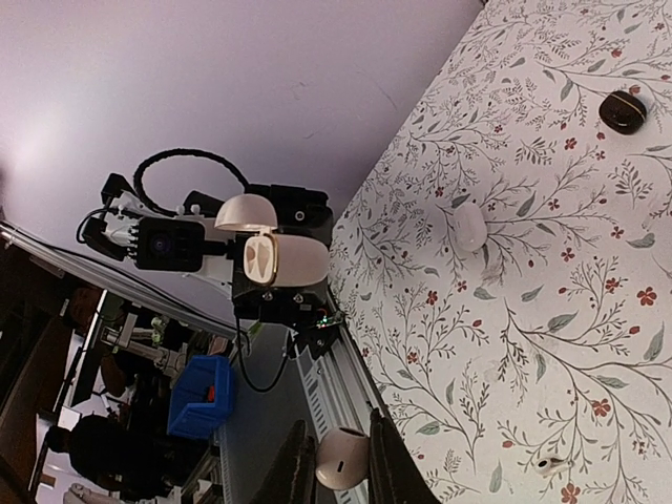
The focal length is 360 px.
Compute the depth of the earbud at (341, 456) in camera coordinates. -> about 0.080 metres
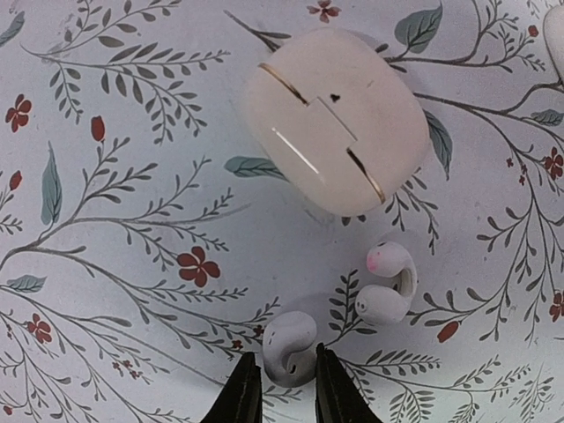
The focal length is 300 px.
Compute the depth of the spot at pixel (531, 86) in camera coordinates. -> about 0.098 metres
